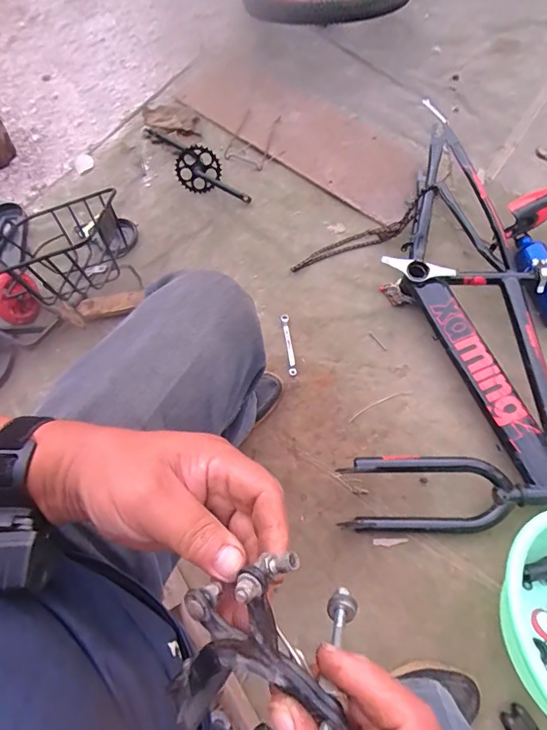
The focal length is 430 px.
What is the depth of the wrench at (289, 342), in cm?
90.9
